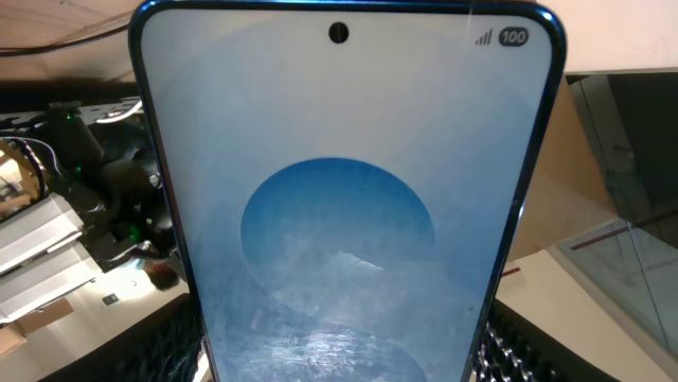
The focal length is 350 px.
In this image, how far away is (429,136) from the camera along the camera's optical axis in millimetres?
71

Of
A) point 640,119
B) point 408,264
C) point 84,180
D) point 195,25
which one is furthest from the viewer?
point 640,119

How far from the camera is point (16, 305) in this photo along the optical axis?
40.3cm

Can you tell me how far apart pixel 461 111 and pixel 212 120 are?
1.99 inches

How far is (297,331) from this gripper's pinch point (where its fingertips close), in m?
0.013

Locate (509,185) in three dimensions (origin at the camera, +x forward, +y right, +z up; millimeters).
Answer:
(73, 36, 1)

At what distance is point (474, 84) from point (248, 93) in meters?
0.044

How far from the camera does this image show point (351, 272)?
8.5 cm

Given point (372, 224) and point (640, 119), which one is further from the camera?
point (640, 119)

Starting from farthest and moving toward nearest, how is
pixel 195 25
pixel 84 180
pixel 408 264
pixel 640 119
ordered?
pixel 640 119
pixel 84 180
pixel 408 264
pixel 195 25

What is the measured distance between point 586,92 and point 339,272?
1.015 meters

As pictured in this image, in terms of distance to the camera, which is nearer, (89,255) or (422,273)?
(422,273)

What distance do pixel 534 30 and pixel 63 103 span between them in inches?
19.91

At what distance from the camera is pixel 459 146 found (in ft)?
0.235

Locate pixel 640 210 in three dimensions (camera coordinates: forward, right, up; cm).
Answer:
(91.1, 80.0, -5.1)

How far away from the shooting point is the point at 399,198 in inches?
3.01

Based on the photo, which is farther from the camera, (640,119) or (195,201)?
(640,119)

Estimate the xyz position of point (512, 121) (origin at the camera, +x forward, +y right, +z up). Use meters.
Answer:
(0.068, 0.034, 0.014)

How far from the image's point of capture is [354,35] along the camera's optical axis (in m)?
0.063

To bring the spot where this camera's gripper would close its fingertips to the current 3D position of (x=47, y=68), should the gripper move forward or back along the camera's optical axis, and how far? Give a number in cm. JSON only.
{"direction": "forward", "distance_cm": 25.4}

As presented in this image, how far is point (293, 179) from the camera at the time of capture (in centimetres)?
7.5

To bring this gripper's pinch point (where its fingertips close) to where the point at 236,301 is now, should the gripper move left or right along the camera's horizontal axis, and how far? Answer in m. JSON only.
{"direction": "left", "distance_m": 0.027}

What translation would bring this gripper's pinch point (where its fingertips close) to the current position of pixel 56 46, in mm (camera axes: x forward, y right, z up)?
(226, -268, 171)

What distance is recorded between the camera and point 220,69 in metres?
0.066

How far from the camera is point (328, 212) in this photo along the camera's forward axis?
7.9 centimetres

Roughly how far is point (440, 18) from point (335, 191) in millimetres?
39

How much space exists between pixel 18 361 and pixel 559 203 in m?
3.502
